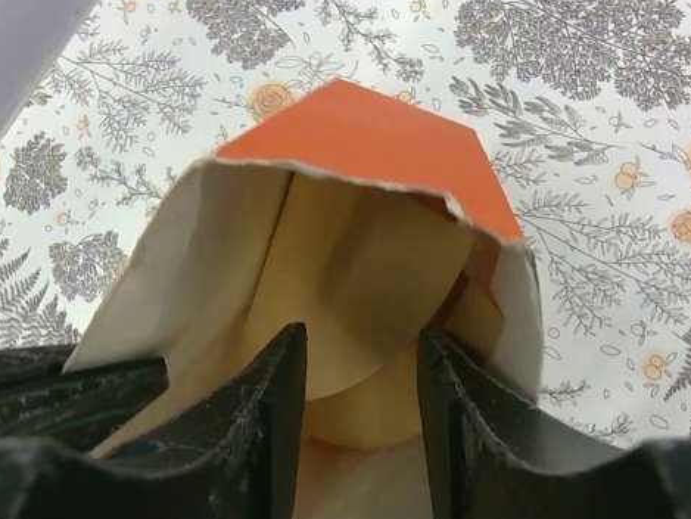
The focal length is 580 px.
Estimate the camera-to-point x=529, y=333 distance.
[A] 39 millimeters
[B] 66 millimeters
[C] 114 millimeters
[C]

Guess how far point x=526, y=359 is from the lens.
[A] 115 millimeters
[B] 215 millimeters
[A]

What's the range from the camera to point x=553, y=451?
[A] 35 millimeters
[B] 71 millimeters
[B]

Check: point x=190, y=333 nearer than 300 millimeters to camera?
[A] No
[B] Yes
[B]

